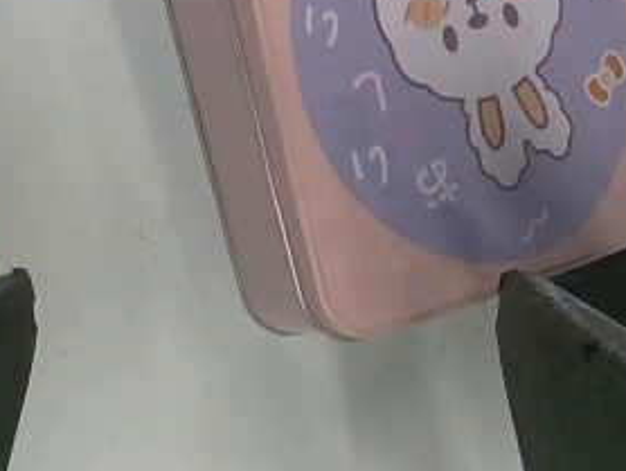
I need to know if the surface at (579, 138) is closer than 0.2m to the camera.
No

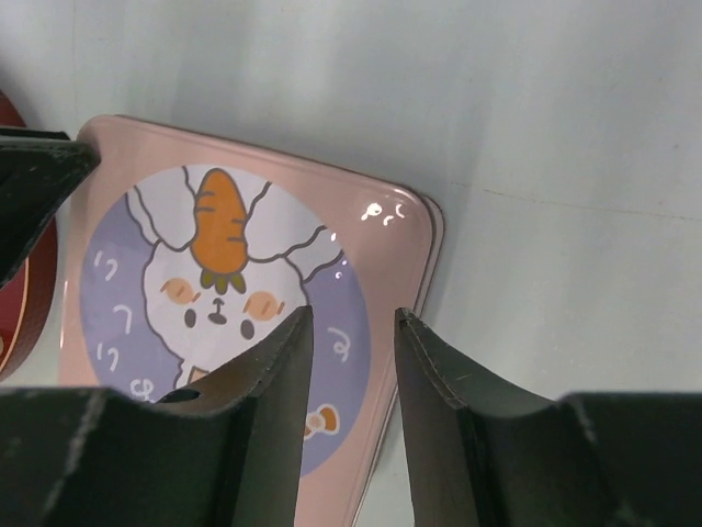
I need to know if the surface at (201, 164) is closer than 0.09m to the camera.
No

